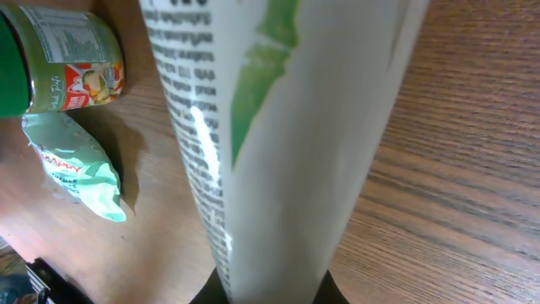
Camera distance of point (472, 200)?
around 10.9 centimetres
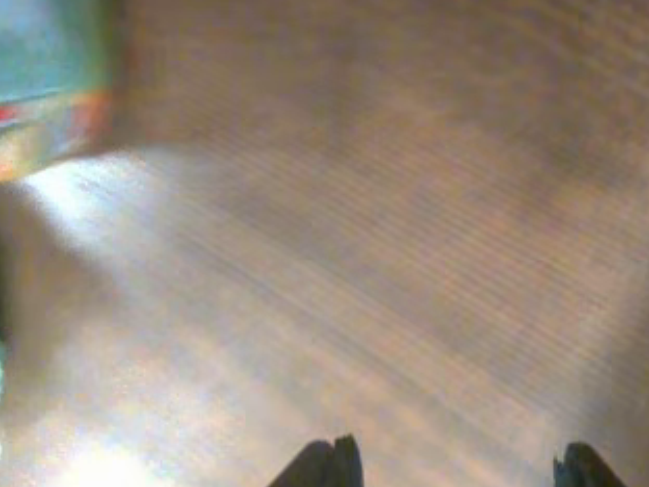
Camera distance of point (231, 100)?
around 14.7 centimetres
